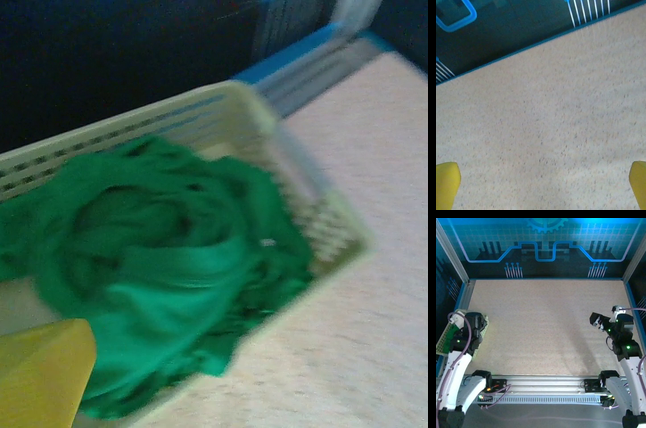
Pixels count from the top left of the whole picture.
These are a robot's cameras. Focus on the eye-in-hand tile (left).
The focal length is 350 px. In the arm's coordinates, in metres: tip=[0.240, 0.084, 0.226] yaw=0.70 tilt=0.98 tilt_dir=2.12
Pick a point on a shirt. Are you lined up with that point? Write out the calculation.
Shirt: pixel (154, 267)
Going straight down, the gripper lands at: (218, 372)
Offset right in the picture ≈ -0.045 m
Offset up in the picture ≈ 0.056 m
Picture right, in the arm's axes = (cos(yaw), sin(yaw)) = (cos(0.70), sin(0.70)) = (0.765, 0.644)
Picture up, in the arm's axes = (-sin(yaw), cos(yaw)) = (-0.644, 0.765)
Move = offset right × picture right + offset up × picture up = -0.045 × (0.765, 0.644) + 0.056 × (-0.644, 0.765) = (-0.070, 0.014) m
Target = tip + move = (0.240, 0.084) + (-0.070, 0.014) = (0.170, 0.098) m
Distance to move = √((-0.070)² + 0.014²) = 0.071 m
Lined up (within 0.02 m)? 0.071 ≥ 0.02, so no
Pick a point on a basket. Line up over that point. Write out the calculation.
Basket: pixel (198, 102)
Going straight down, the gripper lands at: (218, 372)
Offset right in the picture ≈ -0.033 m
Offset up in the picture ≈ 0.233 m
Picture right, in the arm's axes = (cos(yaw), sin(yaw)) = (cos(0.70), sin(0.70)) = (0.765, 0.644)
Picture up, in the arm's axes = (-sin(yaw), cos(yaw)) = (-0.644, 0.765)
Move = offset right × picture right + offset up × picture up = -0.033 × (0.765, 0.644) + 0.233 × (-0.644, 0.765) = (-0.175, 0.157) m
Target = tip + move = (0.240, 0.084) + (-0.175, 0.157) = (0.065, 0.241) m
Distance to move = √((-0.175)² + 0.157²) = 0.235 m
Already lined up (within 0.02 m)? 0.235 ≥ 0.02, so no
